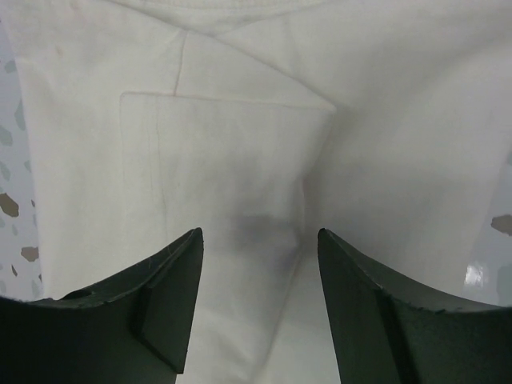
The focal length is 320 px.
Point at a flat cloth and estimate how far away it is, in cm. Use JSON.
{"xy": [240, 144], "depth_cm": 16.3}
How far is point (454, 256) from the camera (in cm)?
14.4
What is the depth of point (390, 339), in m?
0.066
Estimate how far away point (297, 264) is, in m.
0.168
